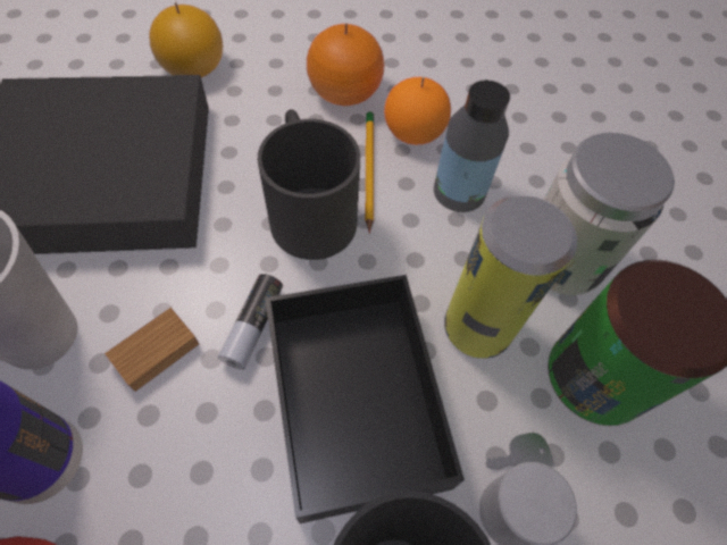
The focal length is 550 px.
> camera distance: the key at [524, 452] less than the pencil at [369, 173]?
yes
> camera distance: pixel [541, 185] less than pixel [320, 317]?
no
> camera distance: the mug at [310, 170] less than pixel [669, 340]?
no
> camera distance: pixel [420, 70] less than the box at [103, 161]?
no
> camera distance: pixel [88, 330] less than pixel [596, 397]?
no
